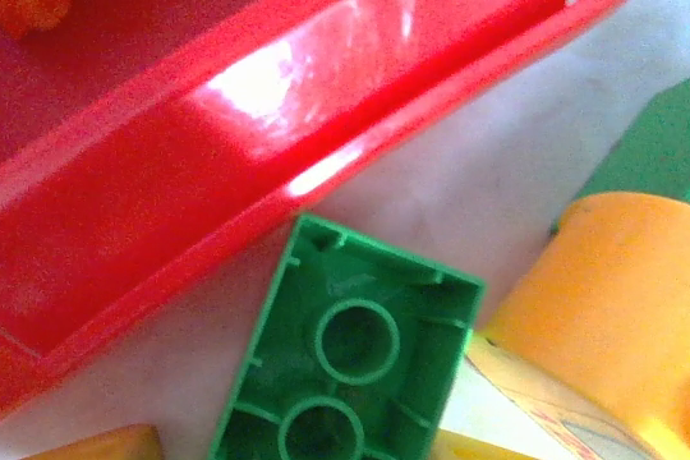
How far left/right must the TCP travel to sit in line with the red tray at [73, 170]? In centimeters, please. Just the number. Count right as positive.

-2.2

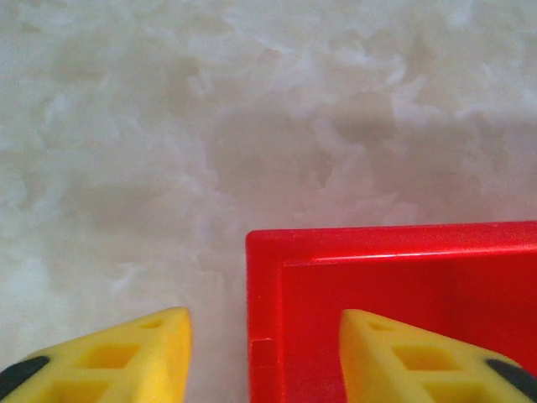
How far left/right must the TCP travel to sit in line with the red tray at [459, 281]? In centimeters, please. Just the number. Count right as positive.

10.3

